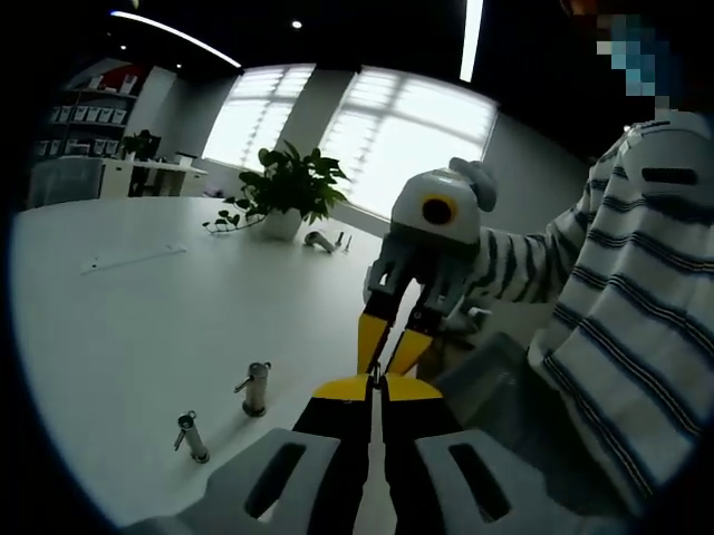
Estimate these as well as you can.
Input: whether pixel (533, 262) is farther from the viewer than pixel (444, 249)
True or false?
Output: True.
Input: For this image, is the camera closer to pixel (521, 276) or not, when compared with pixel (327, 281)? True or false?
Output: True.
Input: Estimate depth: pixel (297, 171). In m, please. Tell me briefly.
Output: The depth of pixel (297, 171) is 0.765 metres.
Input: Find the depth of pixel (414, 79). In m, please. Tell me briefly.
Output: The distance from the camera to pixel (414, 79) is 2.042 metres.
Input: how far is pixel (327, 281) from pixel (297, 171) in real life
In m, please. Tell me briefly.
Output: Pixel (327, 281) lies at a distance from pixel (297, 171) of about 0.442 metres.
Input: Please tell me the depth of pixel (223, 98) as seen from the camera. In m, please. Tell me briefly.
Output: Relative to the camera, pixel (223, 98) sits at a depth of 2.560 metres.
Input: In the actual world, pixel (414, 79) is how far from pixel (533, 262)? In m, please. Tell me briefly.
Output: Taking depth into account, pixel (414, 79) and pixel (533, 262) are 2.855 metres apart.
